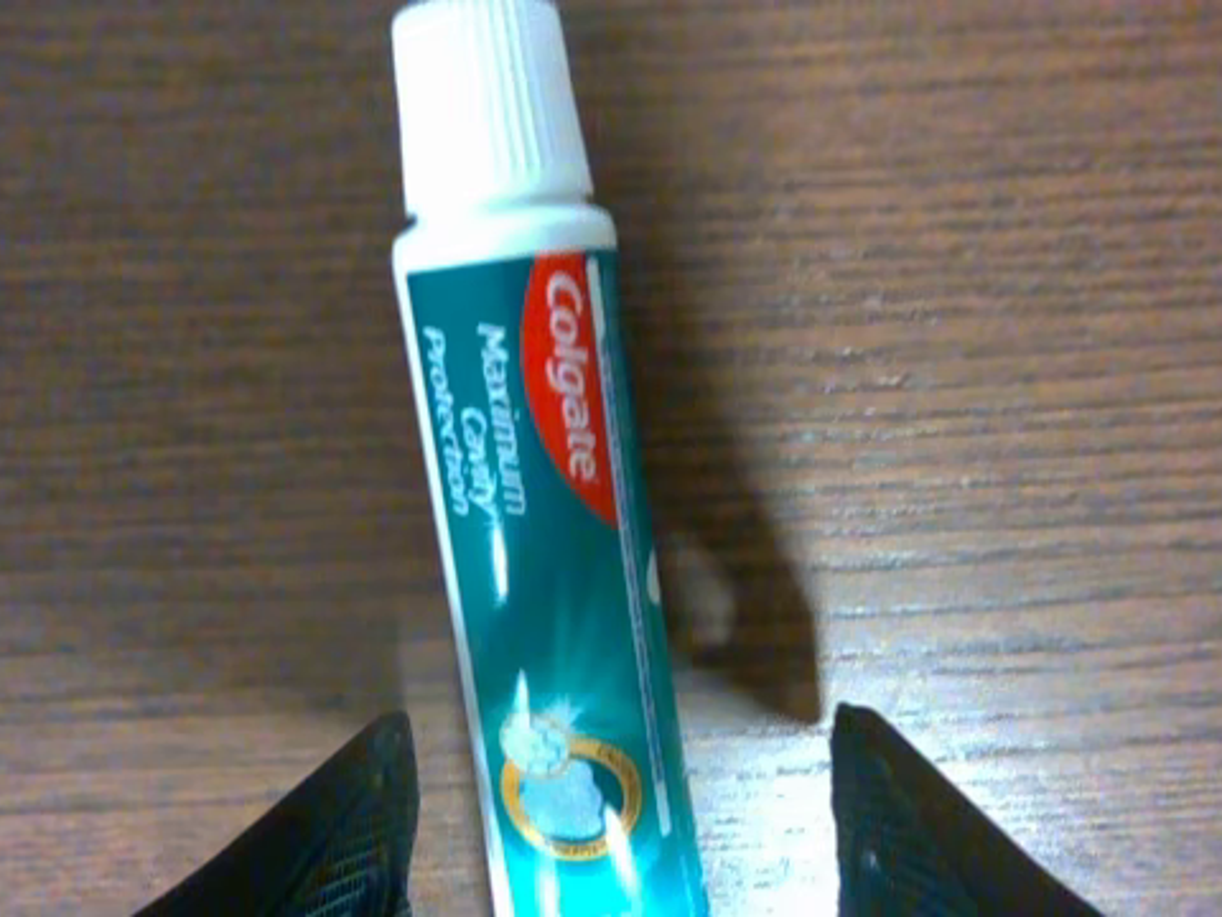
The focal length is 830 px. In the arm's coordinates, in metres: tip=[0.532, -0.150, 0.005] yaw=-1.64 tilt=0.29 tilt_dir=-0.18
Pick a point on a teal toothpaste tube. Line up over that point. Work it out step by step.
Teal toothpaste tube: at (530, 485)
Spot straight below the gripper: (601, 758)
Offset right in the picture ≈ -0.007 m
Offset up in the picture ≈ 0.034 m
Picture right, in the arm's axes = (cos(yaw), sin(yaw)) = (cos(-1.64), sin(-1.64)) = (-0.069, -0.998)
Picture up, in the arm's axes = (-sin(yaw), cos(yaw)) = (0.998, -0.069)
Move = offset right × picture right + offset up × picture up = -0.007 × (-0.069, -0.998) + 0.034 × (0.998, -0.069) = (0.034, 0.005) m
Goal = tip + move = (0.532, -0.150) + (0.034, 0.005) = (0.566, -0.145) m
Distance to move = √(0.034² + 0.005²) = 0.034 m
Lined up to begin with (within 0.02 m)? 0.034 ≥ 0.02, so no
